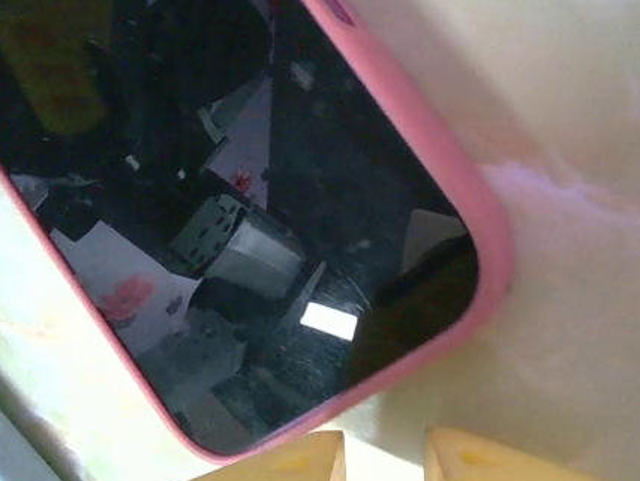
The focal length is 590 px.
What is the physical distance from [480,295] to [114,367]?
0.089 meters

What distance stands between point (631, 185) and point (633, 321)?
18 millimetres

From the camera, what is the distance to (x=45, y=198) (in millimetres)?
117

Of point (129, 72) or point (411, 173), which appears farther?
point (129, 72)

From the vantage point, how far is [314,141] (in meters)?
0.083

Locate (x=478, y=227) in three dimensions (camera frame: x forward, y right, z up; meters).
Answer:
(0.074, 0.021, 0.002)

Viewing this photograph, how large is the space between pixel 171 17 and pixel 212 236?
3.4 cm

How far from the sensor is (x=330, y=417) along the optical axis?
0.095 meters

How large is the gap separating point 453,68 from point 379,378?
46 mm

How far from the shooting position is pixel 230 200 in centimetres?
9.4

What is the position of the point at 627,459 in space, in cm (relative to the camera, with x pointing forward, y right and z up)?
(7.8, 4.3, -3.0)

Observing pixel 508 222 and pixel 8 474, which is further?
pixel 8 474

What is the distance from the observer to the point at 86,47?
0.331 ft

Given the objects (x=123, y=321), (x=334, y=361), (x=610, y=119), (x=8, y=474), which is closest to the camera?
(x=610, y=119)

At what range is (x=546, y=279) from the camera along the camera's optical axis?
7.7 centimetres

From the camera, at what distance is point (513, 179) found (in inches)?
3.00

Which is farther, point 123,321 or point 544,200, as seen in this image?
point 123,321

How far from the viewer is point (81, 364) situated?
13.8cm

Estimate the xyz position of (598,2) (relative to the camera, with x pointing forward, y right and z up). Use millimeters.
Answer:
(65, 33, 28)

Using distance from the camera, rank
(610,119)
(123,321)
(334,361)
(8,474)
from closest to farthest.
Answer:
(610,119) < (334,361) < (123,321) < (8,474)

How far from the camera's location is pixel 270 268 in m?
0.093

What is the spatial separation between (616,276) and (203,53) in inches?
2.63

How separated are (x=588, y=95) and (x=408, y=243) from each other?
3.0cm
